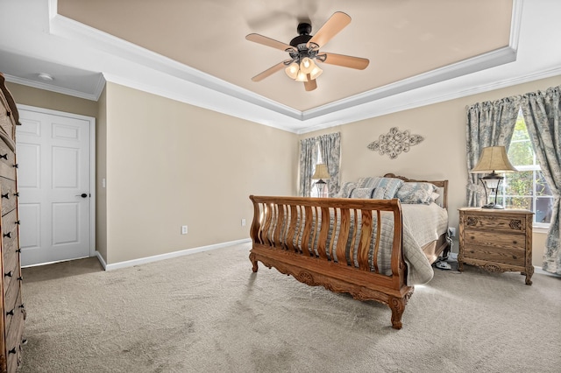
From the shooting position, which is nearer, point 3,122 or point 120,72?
point 3,122

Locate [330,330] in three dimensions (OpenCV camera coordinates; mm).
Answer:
(342, 979, 1669)

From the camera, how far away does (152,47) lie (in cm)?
262

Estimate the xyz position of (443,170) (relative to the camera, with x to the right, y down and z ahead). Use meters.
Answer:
(2.33, -0.23, 3.53)

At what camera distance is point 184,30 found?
2338 millimetres

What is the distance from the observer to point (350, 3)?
200 centimetres

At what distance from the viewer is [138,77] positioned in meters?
3.00

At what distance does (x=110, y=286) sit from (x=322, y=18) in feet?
10.6

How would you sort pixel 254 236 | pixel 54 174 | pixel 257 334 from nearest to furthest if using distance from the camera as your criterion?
1. pixel 257 334
2. pixel 254 236
3. pixel 54 174

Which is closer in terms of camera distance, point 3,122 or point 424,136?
point 3,122

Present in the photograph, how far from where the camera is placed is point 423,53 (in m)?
2.72

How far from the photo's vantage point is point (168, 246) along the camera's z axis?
3.42 metres

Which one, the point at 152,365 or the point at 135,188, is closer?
the point at 152,365

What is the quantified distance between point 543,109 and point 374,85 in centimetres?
188

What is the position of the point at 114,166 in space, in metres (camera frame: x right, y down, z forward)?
(-2.02, -0.24, 2.99)

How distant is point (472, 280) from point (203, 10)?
3682mm

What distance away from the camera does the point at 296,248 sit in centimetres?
234

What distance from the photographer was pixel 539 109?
9.20 ft

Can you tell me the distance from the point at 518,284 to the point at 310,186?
133 inches

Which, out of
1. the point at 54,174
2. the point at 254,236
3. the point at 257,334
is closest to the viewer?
the point at 257,334

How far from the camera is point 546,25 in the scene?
6.81 feet

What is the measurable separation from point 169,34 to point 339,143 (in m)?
3.30

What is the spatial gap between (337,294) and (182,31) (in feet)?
9.40
